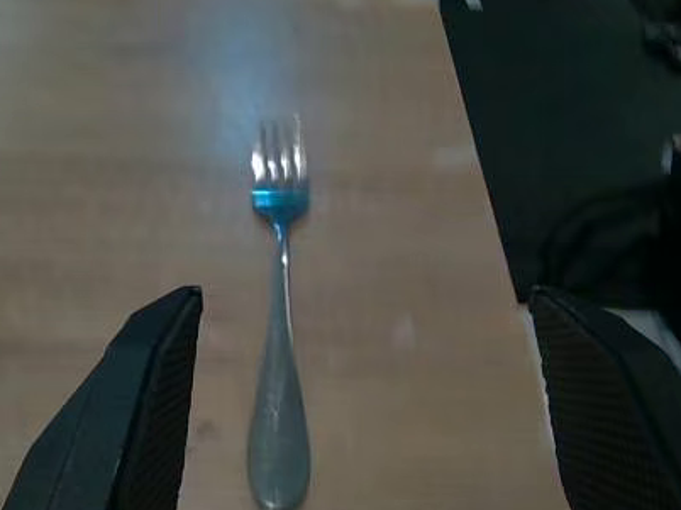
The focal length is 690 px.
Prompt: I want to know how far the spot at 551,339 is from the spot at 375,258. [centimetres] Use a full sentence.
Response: The spot at 551,339 and the spot at 375,258 are 14.6cm apart.

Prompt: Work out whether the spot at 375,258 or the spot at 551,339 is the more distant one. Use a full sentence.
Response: When the spot at 375,258 and the spot at 551,339 are compared by camera distance, the farther is the spot at 375,258.

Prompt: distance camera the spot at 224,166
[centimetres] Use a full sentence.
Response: The distance from the camera to the spot at 224,166 comes out to 28.4cm.

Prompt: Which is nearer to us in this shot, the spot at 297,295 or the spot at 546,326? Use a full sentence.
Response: Of the spot at 297,295 and the spot at 546,326, the shallower in depth is the spot at 546,326.

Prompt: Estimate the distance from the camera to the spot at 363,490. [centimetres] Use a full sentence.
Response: Along the camera's viewing axis, the spot at 363,490 is 17.9cm out.

